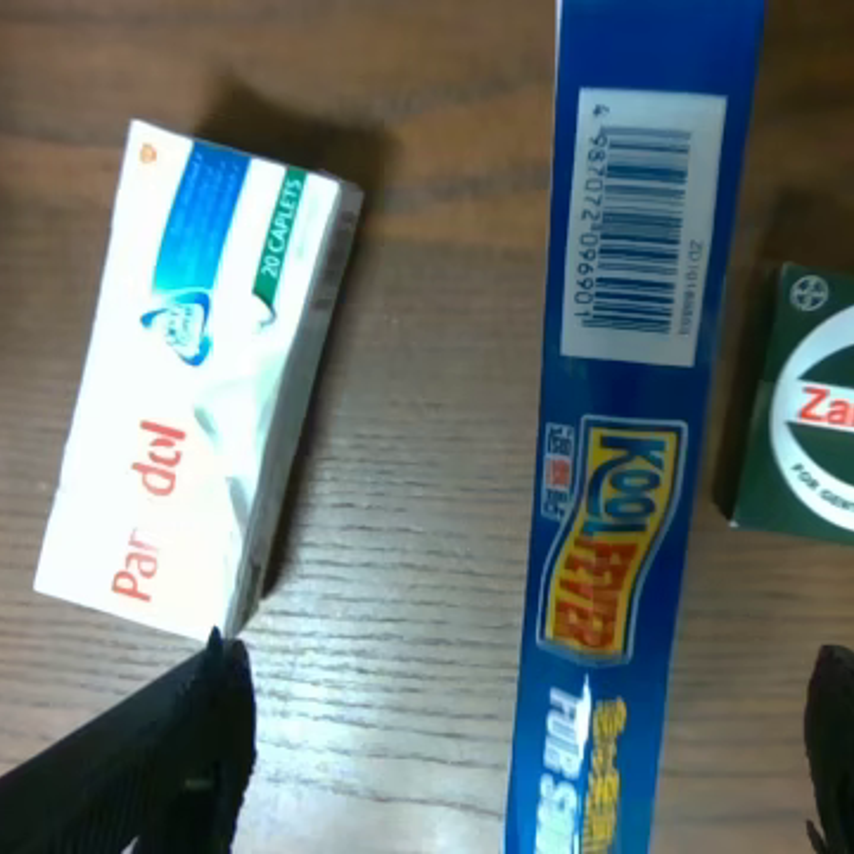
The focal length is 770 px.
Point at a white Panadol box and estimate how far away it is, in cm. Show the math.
Location: (233, 226)
Edge pixels: (131, 617), (248, 154)
Apparent size = √((248 − 131)² + (617 − 154)²) = 478 px
Actual size ≈ 11.7 cm
Depth = focal length × actual size ÷ apparent size = 770 × 11.7 ÷ 478 = 18.8 cm
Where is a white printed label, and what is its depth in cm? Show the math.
Location: (648, 131)
Edge pixels: (627, 359), (653, 92)
Apparent size = √((653 − 627)² + (359 − 92)²) = 268 px
Actual size ≈ 3.4 cm
Depth = focal length × actual size ÷ apparent size = 770 × 3.4 ÷ 268 = 9.8 cm
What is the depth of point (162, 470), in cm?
18.5
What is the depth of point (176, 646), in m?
0.224
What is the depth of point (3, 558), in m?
0.224
